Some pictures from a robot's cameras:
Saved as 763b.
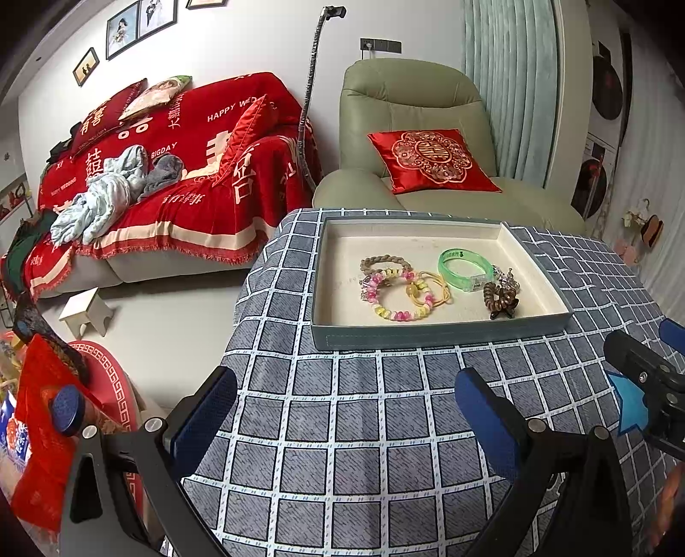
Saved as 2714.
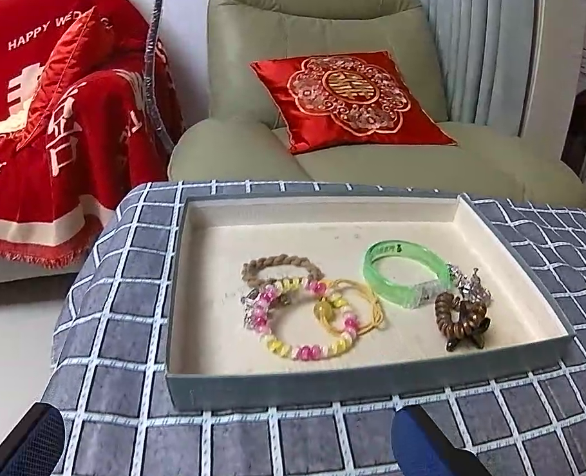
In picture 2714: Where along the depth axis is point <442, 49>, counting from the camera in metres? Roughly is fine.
1.29
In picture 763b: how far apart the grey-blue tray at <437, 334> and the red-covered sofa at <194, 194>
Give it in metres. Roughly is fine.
1.01
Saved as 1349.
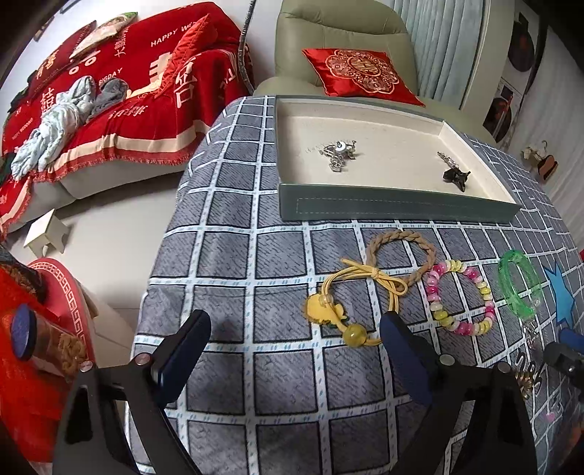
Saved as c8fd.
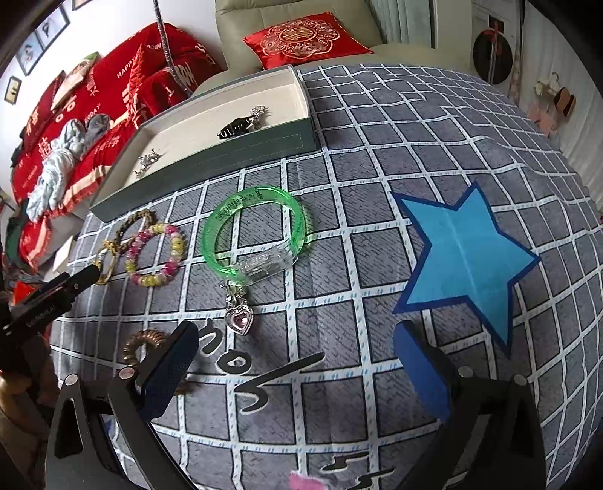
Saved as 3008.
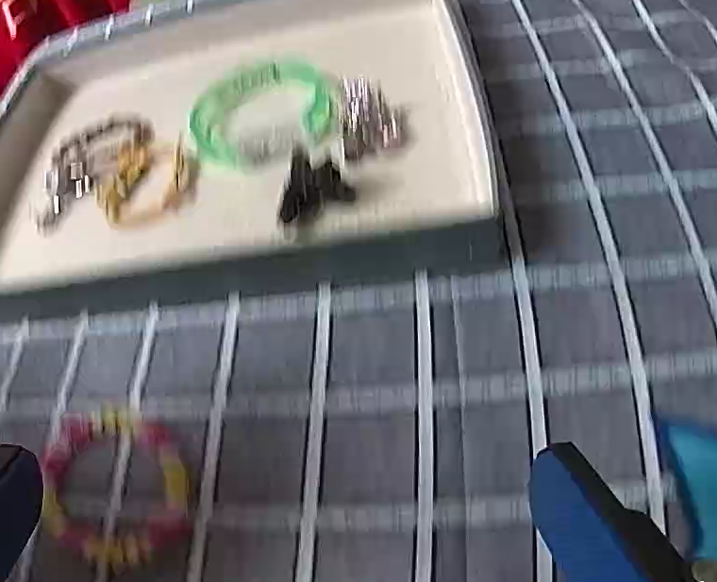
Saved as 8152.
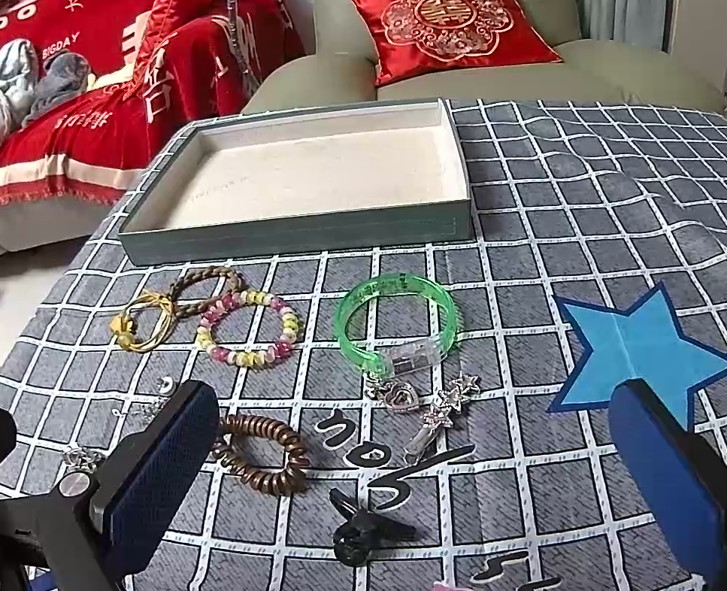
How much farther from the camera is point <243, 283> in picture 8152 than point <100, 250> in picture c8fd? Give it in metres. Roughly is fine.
0.13
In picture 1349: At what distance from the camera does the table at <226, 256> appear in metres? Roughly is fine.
0.15
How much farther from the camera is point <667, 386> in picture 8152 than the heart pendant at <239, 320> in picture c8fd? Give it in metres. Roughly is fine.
0.09
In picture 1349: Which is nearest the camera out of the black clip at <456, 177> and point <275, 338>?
point <275, 338>
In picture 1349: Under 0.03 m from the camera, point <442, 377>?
no
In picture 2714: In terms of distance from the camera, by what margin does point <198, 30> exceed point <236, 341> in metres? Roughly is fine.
1.15
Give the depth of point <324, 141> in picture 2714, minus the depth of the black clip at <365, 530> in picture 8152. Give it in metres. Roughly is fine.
0.69
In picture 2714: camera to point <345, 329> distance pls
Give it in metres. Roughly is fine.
0.27
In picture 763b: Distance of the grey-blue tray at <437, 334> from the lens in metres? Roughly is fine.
0.23
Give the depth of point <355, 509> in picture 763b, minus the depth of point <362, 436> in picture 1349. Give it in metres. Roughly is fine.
0.05
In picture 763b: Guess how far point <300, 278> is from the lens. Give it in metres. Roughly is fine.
0.32
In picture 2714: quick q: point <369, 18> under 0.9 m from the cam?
no
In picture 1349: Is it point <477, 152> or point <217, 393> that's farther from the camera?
point <477, 152>
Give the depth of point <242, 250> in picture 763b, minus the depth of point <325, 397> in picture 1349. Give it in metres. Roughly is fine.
0.75
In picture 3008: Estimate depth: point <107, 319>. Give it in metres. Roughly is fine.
0.25
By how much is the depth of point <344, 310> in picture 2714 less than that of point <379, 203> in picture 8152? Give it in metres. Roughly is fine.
0.11
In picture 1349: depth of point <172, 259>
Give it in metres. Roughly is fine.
0.14
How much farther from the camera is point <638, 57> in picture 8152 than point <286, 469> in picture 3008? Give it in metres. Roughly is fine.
0.60
